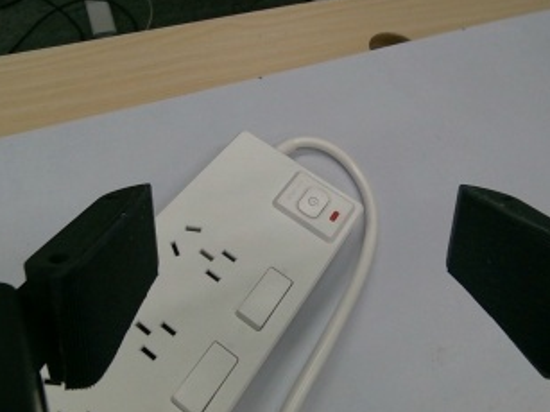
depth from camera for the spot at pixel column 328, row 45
Its depth is about 34.0cm.

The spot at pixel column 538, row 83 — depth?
32.4cm from the camera.

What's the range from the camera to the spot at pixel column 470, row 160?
The camera is 27.5cm from the spot at pixel column 470, row 160.

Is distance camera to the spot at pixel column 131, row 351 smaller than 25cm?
Yes

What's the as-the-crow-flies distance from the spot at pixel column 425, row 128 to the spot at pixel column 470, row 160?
Looks like 3.9cm.

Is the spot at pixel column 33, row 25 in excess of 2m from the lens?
No

